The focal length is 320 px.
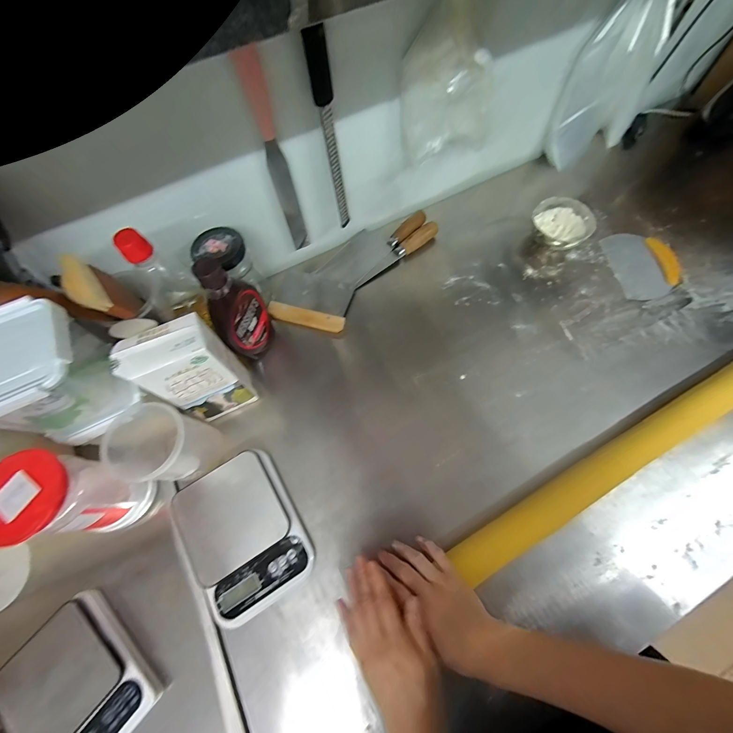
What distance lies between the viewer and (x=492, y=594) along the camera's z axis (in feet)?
1.44

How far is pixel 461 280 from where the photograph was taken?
0.64 metres

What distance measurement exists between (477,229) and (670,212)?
0.44m

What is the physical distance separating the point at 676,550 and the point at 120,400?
79.4 cm

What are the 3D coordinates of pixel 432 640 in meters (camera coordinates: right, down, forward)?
(0.072, 0.302, 0.350)

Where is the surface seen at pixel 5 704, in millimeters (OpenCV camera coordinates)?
(-418, 391, 368)

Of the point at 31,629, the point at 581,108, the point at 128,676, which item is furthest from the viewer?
the point at 581,108

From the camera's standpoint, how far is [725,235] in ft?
2.33

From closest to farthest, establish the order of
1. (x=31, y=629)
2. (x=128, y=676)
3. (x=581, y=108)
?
(x=128, y=676), (x=31, y=629), (x=581, y=108)

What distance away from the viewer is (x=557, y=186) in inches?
31.91

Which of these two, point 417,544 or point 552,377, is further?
point 552,377

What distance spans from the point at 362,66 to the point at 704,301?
2.394ft

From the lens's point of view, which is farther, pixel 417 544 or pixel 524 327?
pixel 524 327

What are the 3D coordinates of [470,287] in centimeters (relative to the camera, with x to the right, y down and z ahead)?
(20.4, -15.5, 62.6)

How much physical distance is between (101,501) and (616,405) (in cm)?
76.5

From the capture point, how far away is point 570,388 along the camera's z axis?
53.5cm

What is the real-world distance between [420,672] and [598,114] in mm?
1157

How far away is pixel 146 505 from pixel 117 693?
8.38 inches

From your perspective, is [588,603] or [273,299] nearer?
[588,603]

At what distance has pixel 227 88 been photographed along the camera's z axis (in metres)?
0.39

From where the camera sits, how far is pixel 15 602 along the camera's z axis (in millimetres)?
437

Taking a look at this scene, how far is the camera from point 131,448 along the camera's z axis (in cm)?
44.9

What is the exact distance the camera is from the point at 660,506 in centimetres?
46.5
